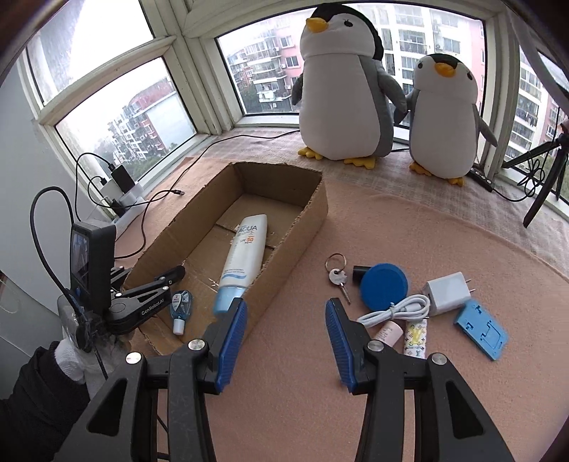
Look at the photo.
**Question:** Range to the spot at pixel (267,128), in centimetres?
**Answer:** 53.8 centimetres.

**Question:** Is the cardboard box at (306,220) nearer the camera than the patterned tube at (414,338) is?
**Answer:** No.

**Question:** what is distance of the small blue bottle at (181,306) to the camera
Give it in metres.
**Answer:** 0.236 metres.

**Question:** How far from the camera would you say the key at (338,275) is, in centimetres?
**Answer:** 23.7 centimetres.

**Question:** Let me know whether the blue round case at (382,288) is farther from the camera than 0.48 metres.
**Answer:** No.

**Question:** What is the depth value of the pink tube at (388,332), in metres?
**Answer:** 0.173 metres.

